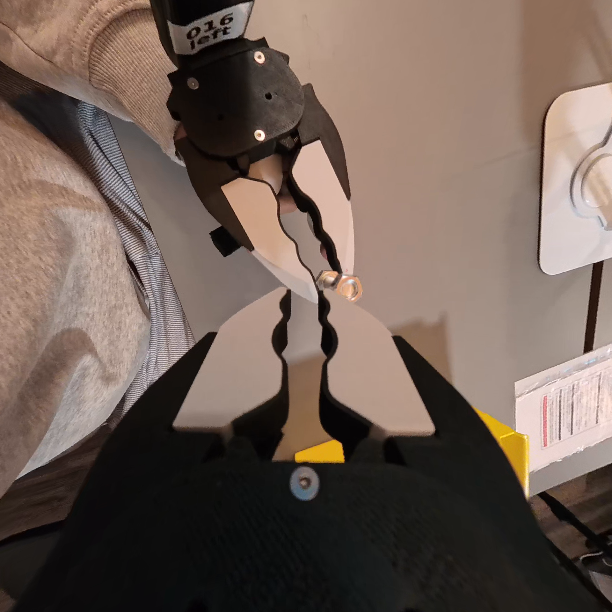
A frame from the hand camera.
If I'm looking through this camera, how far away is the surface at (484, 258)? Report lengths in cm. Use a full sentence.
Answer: The range from the camera to the surface at (484, 258) is 35.1 cm.
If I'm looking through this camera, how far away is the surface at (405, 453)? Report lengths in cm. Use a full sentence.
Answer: The range from the camera to the surface at (405, 453) is 6.0 cm.
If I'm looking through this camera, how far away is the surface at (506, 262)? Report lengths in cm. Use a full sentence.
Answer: The range from the camera to the surface at (506, 262) is 35.9 cm.
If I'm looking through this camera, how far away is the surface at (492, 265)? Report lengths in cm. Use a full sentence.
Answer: The range from the camera to the surface at (492, 265) is 35.6 cm.
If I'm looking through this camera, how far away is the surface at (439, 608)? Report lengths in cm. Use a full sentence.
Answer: The range from the camera to the surface at (439, 608) is 3.7 cm.
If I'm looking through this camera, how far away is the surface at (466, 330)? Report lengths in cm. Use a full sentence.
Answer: The range from the camera to the surface at (466, 330) is 37.7 cm.
